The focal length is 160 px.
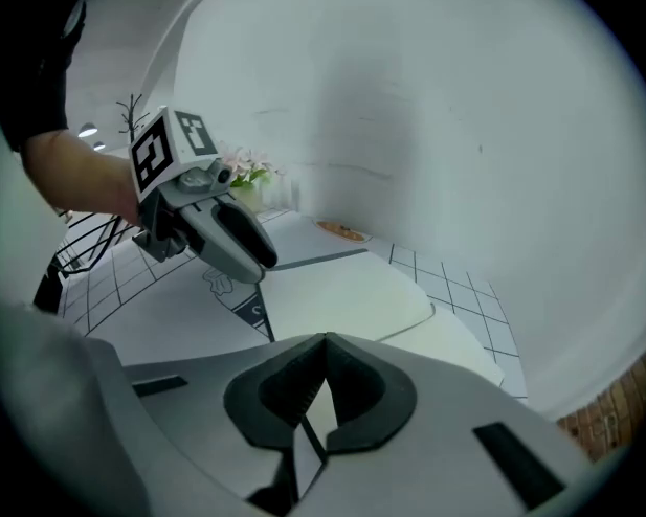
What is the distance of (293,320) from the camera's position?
0.17 metres

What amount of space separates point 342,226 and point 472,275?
343 millimetres

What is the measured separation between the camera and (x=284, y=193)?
46.1 cm

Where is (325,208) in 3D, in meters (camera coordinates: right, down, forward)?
(0.005, -0.135, 0.417)

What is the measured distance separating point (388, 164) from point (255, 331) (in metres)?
0.38

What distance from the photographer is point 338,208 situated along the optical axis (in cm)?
39.8

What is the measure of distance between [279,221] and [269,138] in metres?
0.28

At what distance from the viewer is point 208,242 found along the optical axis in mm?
124

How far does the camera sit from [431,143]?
0.24 m

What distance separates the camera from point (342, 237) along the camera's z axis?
14.02 inches

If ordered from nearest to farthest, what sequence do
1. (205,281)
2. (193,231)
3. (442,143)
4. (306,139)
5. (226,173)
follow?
(193,231), (226,173), (205,281), (442,143), (306,139)

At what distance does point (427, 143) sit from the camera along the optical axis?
0.24 m

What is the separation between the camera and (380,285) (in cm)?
23.8

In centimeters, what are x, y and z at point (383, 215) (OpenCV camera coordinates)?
(14.3, -10.3, 35.0)

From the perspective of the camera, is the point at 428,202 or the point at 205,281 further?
the point at 428,202

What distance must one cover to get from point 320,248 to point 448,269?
0.28 metres

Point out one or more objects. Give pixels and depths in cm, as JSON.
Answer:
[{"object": "book", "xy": [347, 298], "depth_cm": 21.0}]

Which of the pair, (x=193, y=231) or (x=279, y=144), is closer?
(x=193, y=231)
